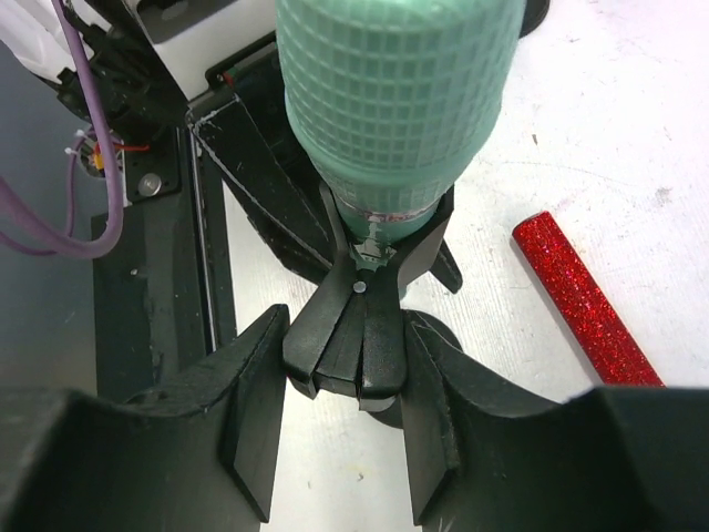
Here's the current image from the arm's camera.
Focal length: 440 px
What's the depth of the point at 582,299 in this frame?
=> 36.9 cm
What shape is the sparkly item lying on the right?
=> It's long and straight, like a rod or stick.
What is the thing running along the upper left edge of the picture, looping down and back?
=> It's a purple cable.
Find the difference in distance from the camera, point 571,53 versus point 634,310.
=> 7.5 cm
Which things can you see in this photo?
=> I can see black gripper jaws, a pale green textured object, a glittery red stick-like object, a purple cable and dark machine parts by a white surface.
